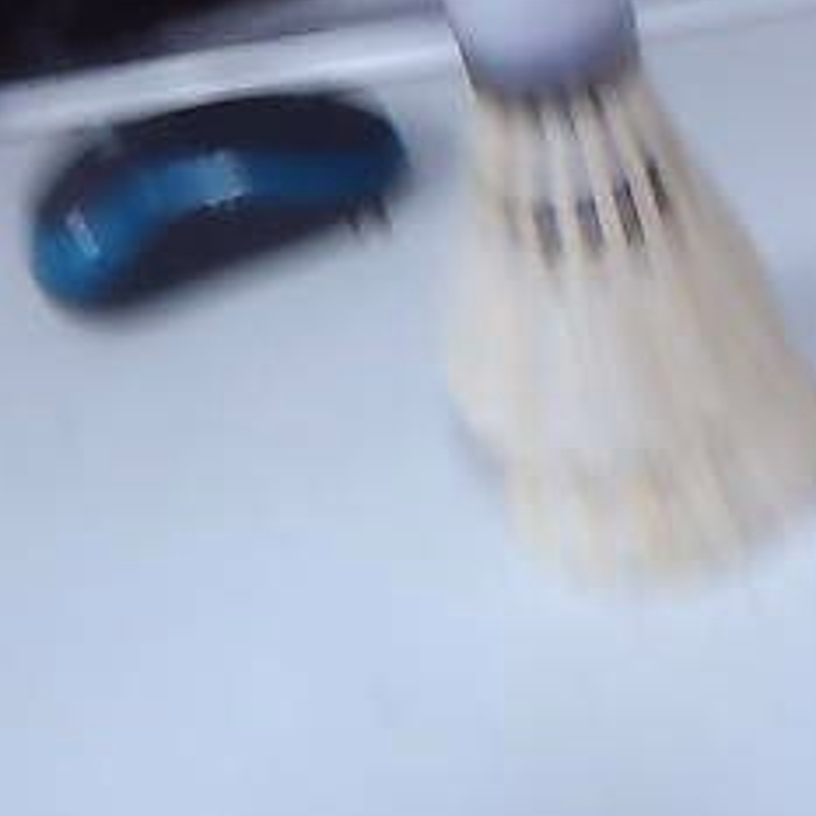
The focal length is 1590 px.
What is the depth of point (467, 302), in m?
0.263
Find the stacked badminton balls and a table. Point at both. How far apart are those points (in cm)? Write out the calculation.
Stacked badminton balls: at (611, 316), depth ≈ 24.7 cm
Table: at (439, 810), depth ≈ 25.1 cm
Gap across the image ≈ 8.2 cm
Depth gap = 25.1 - 24.7 = 0.4 cm
Distance = sqrt(gap across the image^2 + depth gap^2) = sqrt(8.2^2 + 0.4^2) = 8.2 cm
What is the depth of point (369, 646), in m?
0.283
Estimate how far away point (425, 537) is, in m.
0.301
